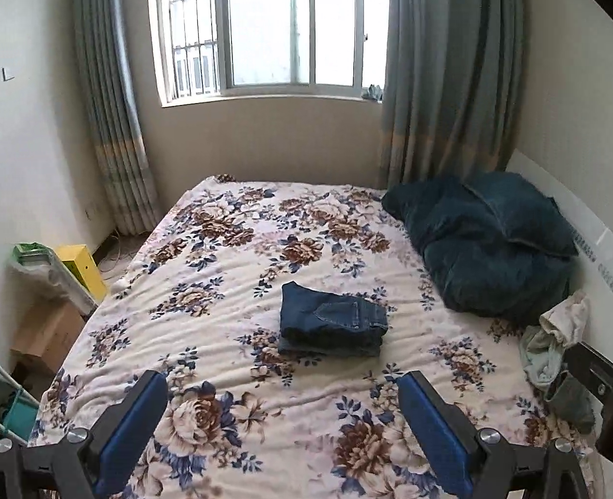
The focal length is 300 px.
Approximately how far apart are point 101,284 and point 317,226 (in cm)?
135.0

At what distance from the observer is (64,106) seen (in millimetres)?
1246

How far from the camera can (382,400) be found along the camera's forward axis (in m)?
0.651

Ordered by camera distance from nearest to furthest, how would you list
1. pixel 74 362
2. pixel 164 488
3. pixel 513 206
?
1. pixel 164 488
2. pixel 74 362
3. pixel 513 206

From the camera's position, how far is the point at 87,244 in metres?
1.666

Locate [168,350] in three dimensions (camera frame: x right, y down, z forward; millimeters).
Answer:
(-390, 279, 737)

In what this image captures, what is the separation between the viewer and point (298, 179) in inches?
71.53

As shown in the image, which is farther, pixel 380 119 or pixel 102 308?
pixel 380 119

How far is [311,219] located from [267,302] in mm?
531

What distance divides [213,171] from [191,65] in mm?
774

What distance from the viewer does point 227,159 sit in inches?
70.06

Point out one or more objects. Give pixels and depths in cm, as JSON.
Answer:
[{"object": "flowered bed", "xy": [230, 418], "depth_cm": 59.1}, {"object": "blue jeans", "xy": [333, 318], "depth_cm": 74.4}]

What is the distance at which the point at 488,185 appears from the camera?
115.8 cm

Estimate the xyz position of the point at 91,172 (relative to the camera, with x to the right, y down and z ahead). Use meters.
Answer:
(-1.485, -0.602, 1.635)

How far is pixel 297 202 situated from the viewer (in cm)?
143.5

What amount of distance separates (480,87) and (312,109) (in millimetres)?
986

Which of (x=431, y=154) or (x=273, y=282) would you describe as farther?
(x=431, y=154)

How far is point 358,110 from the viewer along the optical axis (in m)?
1.541
